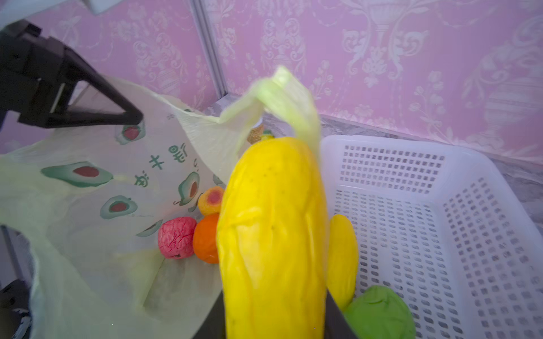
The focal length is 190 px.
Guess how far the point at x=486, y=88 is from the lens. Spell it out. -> Forty centimetres.
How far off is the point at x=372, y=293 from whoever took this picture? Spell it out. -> Twenty-three centimetres.
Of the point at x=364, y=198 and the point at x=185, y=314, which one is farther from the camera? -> The point at x=364, y=198.
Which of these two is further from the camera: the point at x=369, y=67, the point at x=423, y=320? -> The point at x=369, y=67.
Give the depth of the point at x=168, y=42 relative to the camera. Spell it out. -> Sixty-four centimetres.
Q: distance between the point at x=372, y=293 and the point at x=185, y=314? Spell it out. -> Twenty-seven centimetres.
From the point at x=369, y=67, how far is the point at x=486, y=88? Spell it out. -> Twenty-four centimetres.
